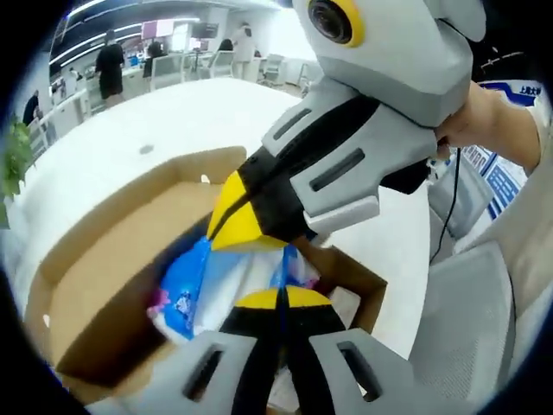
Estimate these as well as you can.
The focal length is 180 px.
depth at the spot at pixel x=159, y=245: 11 centimetres.
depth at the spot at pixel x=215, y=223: 10 centimetres.
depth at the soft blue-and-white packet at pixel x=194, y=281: 10 centimetres.
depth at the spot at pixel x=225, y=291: 11 centimetres.
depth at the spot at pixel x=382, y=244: 27 centimetres.
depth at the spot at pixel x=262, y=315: 7 centimetres.
